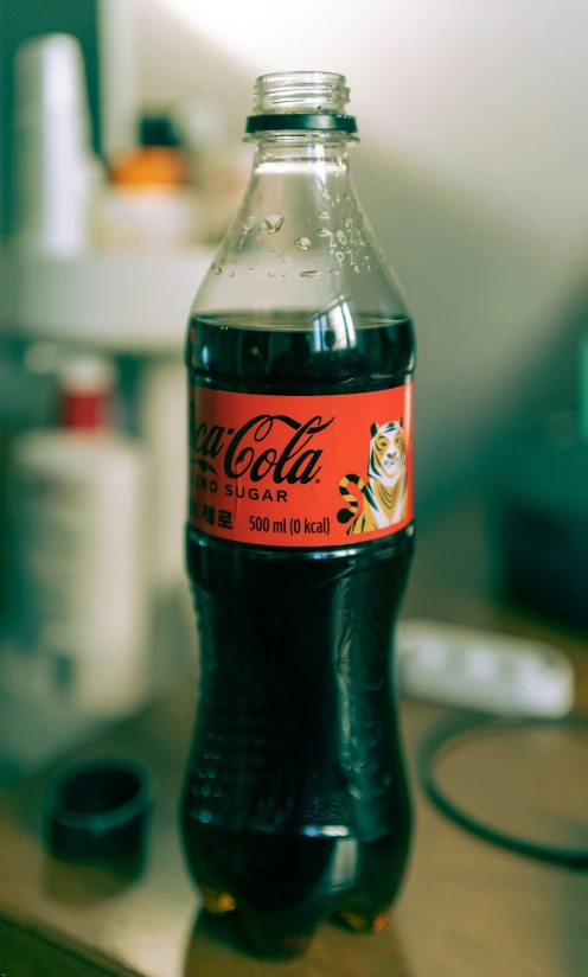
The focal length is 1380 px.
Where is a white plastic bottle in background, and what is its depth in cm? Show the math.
Pixel: (83, 553)
Edges: (72, 361), (90, 716)
Span in pixels = sqrt((90 - 72)^2 + (716 - 361)^2) = 355 px
Physical span: about 16.7 cm
Depth = focal length * physical span / span in pixels = 1380 * 16.7 / 355 = 64.9 cm
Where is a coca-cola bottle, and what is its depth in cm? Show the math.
Pixel: (301, 540)
Edges: (295, 949), (301, 77)
Span in pixels = sqrt((301 - 295)^2 + (949 - 77)^2) = 872 px
Physical span: about 24.2 cm
Depth = focal length * physical span / span in pixels = 1380 * 24.2 / 872 = 38.3 cm
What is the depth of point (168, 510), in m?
0.695
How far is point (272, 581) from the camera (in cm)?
37.7
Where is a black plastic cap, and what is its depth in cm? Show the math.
Pixel: (97, 811)
Edges: (45, 836), (148, 787)
Span in pixels = sqrt((148 - 45)^2 + (836 - 787)^2) = 114 px
Physical span: about 3.4 cm
Depth = focal length * physical span / span in pixels = 1380 * 3.4 / 114 = 41.2 cm
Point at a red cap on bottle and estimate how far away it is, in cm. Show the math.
Pixel: (85, 394)
Edges: (81, 429), (90, 357)
Span in pixels = sqrt((90 - 81)^2 + (429 - 357)^2) = 73 px
Physical span: about 3.4 cm
Depth = focal length * physical span / span in pixels = 1380 * 3.4 / 73 = 64.3 cm
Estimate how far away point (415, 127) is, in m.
0.580
